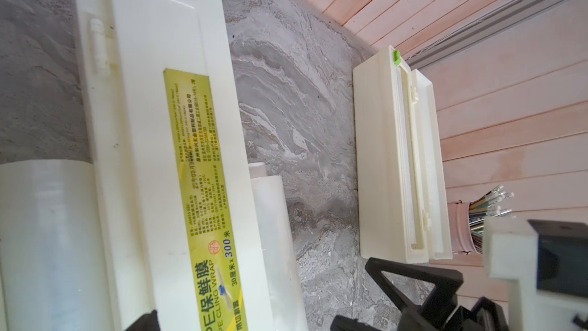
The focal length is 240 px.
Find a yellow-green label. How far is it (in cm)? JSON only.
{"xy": [192, 116], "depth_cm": 15.2}
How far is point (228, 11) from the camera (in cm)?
29.6
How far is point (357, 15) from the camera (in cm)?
48.9
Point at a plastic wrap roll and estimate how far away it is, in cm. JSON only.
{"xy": [44, 193], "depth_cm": 13.7}
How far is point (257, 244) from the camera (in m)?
0.171
